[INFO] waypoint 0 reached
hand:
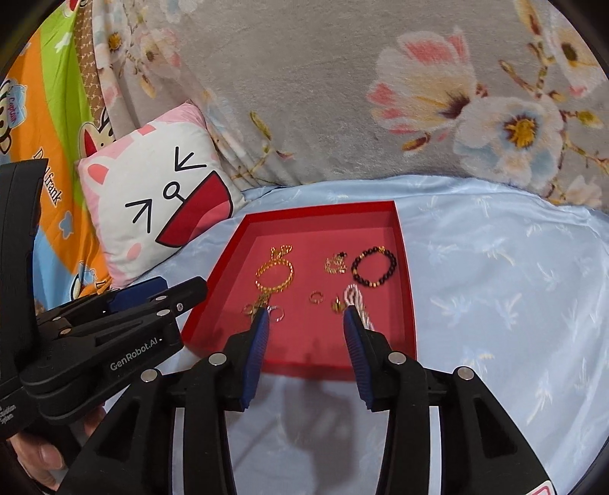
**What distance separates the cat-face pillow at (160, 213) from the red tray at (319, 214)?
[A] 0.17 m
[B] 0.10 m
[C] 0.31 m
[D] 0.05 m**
[C]

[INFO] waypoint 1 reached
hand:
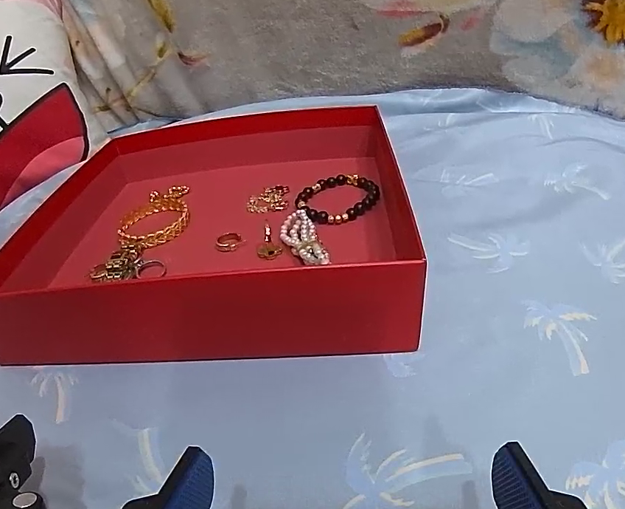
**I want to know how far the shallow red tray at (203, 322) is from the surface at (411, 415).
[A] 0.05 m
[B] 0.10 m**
[B]

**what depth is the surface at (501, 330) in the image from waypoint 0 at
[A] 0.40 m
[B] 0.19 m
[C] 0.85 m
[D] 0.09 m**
[B]

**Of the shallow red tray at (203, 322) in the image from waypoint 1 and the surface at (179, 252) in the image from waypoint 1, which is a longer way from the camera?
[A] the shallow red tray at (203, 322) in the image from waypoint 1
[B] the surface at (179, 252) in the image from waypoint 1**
[B]

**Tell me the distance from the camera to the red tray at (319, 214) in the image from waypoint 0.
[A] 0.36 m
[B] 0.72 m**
[A]

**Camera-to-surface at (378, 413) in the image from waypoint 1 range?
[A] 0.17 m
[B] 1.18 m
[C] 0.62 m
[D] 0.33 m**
[A]

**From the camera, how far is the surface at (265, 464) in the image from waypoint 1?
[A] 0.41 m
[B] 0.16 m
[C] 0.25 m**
[B]

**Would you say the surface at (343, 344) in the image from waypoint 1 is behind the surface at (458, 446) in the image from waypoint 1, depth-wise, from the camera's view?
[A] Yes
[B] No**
[A]

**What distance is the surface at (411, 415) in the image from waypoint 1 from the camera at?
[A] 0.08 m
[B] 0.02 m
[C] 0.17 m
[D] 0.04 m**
[C]

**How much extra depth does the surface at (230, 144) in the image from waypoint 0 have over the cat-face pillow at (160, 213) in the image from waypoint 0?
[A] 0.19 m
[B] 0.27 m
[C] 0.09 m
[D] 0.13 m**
[C]

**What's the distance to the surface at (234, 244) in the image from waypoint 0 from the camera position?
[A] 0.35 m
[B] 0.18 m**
[A]

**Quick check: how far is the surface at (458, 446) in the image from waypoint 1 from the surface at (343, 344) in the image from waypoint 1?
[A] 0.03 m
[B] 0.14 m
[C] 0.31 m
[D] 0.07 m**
[D]

